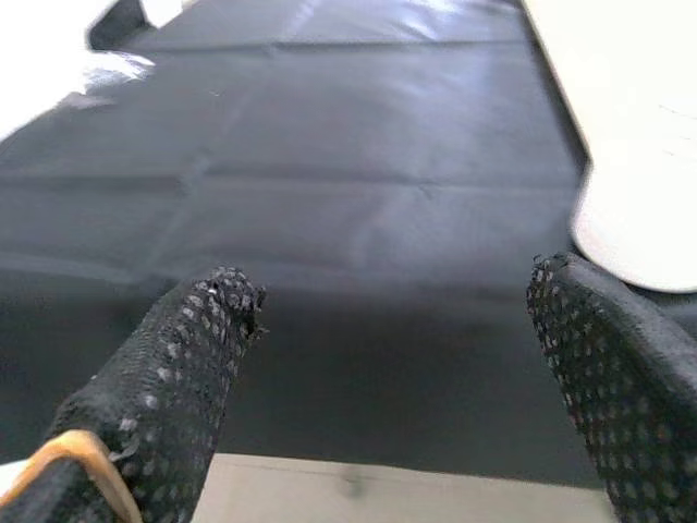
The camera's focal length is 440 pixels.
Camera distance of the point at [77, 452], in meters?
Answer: 0.050 meters
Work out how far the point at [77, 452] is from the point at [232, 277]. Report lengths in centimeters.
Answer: 4.5 centimeters
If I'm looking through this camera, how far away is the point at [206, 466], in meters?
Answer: 0.069 meters
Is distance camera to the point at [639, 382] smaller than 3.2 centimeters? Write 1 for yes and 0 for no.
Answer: 0
